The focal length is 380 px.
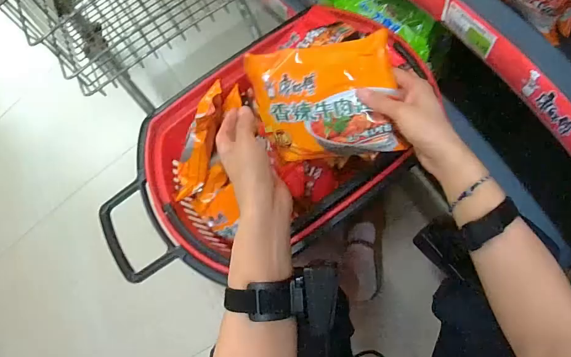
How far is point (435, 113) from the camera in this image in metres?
0.351

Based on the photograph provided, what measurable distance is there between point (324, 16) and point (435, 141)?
0.347m

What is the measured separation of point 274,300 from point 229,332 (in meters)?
0.052

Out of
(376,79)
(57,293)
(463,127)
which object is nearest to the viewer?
(376,79)

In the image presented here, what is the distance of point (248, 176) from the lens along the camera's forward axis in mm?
343

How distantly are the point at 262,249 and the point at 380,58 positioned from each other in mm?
223

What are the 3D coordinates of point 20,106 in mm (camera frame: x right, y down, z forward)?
(-1093, -284, 1269)

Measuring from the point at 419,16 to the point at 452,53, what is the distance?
0.517 ft

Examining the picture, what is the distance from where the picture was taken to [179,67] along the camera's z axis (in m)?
1.054

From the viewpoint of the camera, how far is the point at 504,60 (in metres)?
0.398

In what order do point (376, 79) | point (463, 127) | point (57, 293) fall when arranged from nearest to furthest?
point (376, 79) → point (463, 127) → point (57, 293)

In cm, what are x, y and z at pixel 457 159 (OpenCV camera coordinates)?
(16.2, -1.6, 33.1)

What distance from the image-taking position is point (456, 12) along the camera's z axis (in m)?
0.430

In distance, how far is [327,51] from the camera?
38.6 centimetres

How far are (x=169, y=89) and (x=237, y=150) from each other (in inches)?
30.22

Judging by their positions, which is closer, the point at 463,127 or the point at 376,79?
the point at 376,79

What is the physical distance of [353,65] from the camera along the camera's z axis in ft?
1.249

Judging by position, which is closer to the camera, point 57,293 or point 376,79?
point 376,79

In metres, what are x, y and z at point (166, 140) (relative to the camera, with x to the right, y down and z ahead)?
(-0.198, -0.062, 0.613)

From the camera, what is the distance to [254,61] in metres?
0.417

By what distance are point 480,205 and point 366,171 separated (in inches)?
10.95

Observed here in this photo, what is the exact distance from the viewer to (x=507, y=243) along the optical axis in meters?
0.295
